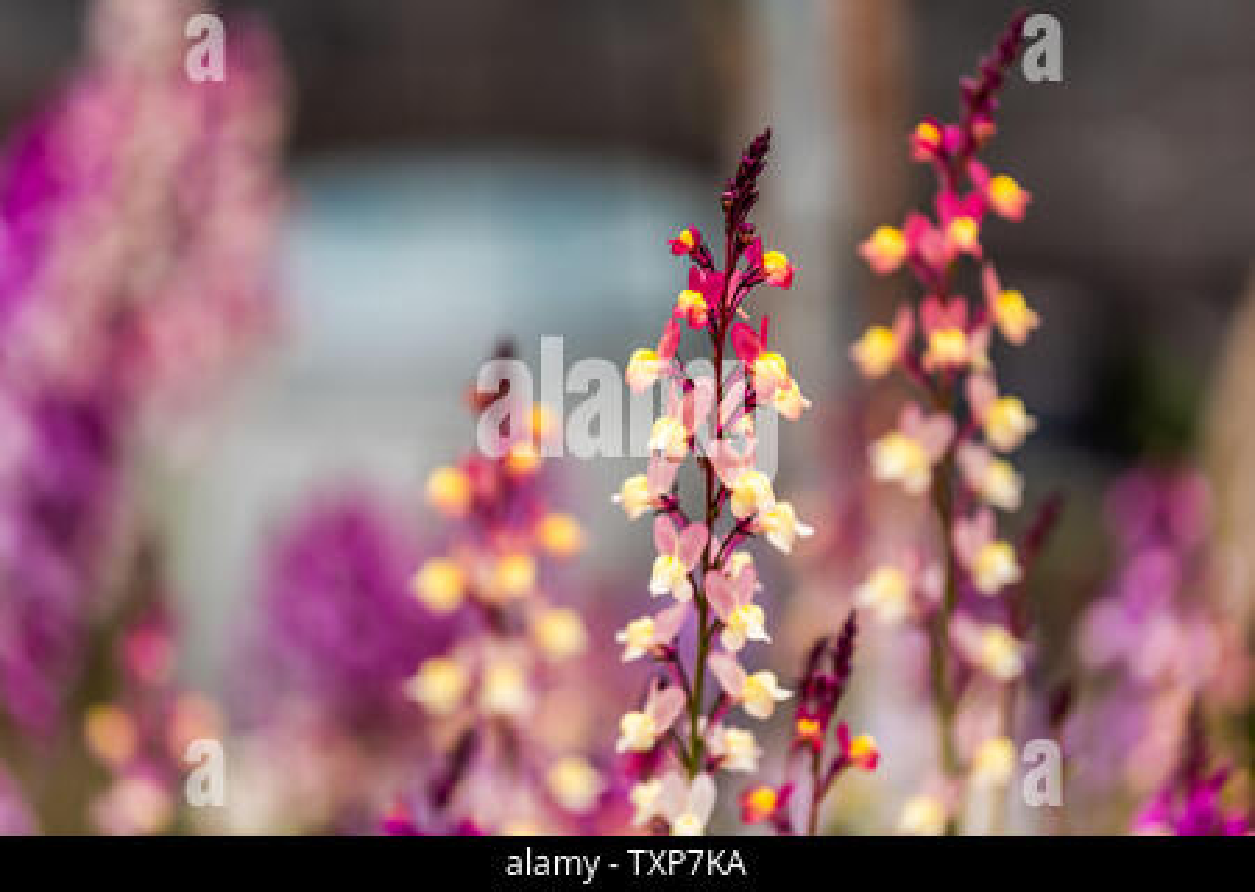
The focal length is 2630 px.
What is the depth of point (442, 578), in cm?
50.6
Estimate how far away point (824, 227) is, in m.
0.884
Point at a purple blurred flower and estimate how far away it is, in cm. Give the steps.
Location: (344, 611)
Endpoints: (333, 497), (355, 723)
Apparent span = √((355 − 333)² + (723 − 497)²) = 227 px
Actual span ≈ 6.4 cm
Distance from the camera = focal length × actual span / apparent span = 2630 × 6.4 / 227 = 74.1 cm
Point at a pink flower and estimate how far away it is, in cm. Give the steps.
Location: (985, 553)
Endpoints: (966, 519), (1005, 586)
Apparent span = √((1005 − 966)² + (586 − 519)²) = 78 px
Actual span ≈ 1.4 cm
Distance from the camera = focal length × actual span / apparent span = 2630 × 1.4 / 78 = 47.2 cm
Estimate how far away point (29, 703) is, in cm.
65.3
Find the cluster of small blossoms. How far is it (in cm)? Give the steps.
Location: (952, 405)
Endpoints: (952, 773), (1013, 20)
Apparent span = √((1013 − 952)² + (773 − 20)²) = 755 px
Actual span ≈ 13.8 cm
Distance from the camera = focal length × actual span / apparent span = 2630 × 13.8 / 755 = 48.1 cm
